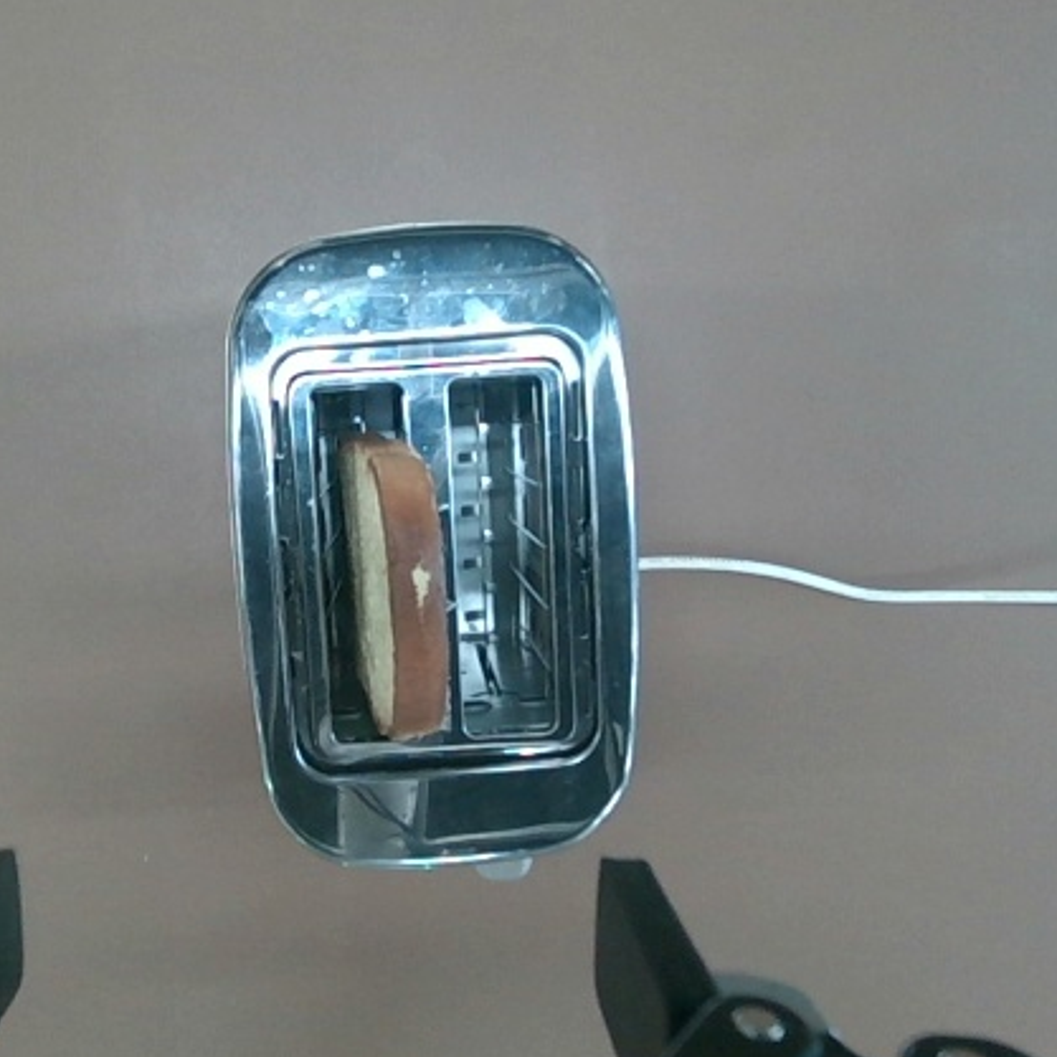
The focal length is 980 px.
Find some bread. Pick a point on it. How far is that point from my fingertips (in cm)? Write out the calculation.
Where the fingertips would meet: at (319, 880), depth ~ 16.4 cm
Bread: at (391, 513), depth ~ 32.2 cm
Ahead = object depth - fingertip depth = 32.2 - 16.4 = 15.8 cm
Right of the fingertips ~ 1.3 cm
Down from the fingertips ~ -6.3 cm
Straight-line distance = sqrt(ahead**2 + right**2 + down**2) = sqrt(15.8**2 + 1.3**2 + (-6.3)**2) = 17.1 cm
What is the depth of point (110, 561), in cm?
56.0
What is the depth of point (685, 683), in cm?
56.7
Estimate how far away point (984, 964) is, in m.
0.586
